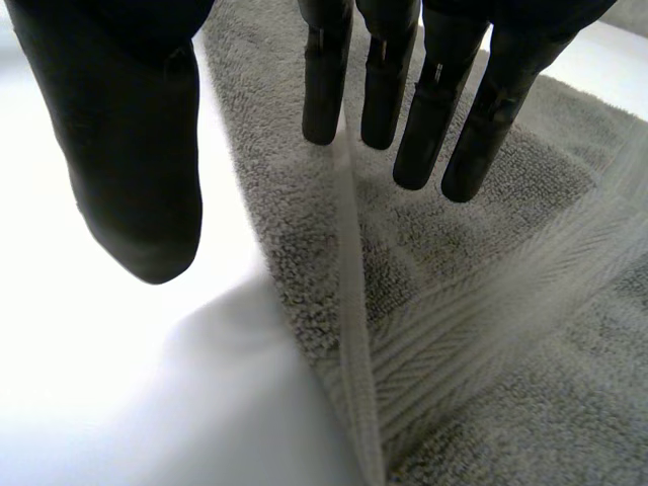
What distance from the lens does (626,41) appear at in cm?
54.0
